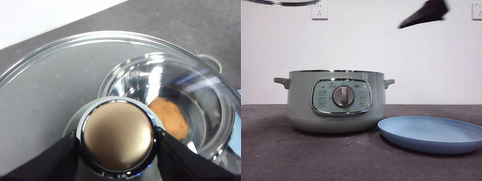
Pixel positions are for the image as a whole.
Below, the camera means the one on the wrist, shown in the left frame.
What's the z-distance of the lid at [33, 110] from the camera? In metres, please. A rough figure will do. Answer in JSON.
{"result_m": 0.56}

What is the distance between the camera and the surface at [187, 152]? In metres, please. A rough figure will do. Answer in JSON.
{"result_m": 0.10}

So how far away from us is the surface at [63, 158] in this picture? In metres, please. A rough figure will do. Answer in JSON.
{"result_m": 0.10}

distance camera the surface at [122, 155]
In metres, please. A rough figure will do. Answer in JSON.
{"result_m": 0.11}

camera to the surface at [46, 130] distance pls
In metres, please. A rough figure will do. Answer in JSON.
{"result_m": 0.53}

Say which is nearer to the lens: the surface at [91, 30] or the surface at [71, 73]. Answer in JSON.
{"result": "surface at [71, 73]"}

